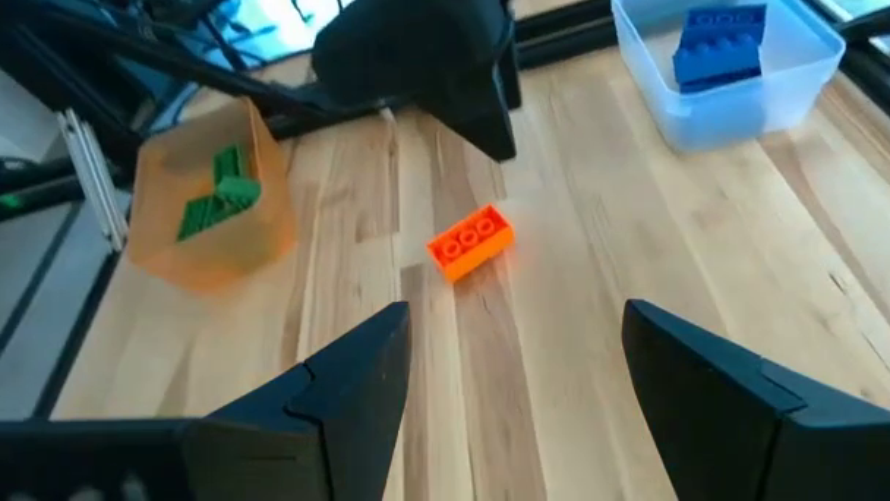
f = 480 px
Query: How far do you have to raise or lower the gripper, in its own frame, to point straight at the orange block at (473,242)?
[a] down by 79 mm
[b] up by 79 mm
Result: a
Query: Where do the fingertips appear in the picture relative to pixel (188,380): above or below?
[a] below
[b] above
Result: b
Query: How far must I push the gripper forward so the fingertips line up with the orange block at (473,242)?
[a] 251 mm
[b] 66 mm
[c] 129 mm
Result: a
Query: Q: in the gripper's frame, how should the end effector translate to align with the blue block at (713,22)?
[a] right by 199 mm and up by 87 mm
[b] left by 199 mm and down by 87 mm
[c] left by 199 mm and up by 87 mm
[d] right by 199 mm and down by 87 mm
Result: a
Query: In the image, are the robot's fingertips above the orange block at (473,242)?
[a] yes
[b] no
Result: b
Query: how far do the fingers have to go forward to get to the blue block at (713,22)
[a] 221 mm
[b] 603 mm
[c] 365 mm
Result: c
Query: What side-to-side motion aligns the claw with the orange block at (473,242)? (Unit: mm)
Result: Left by 14 mm
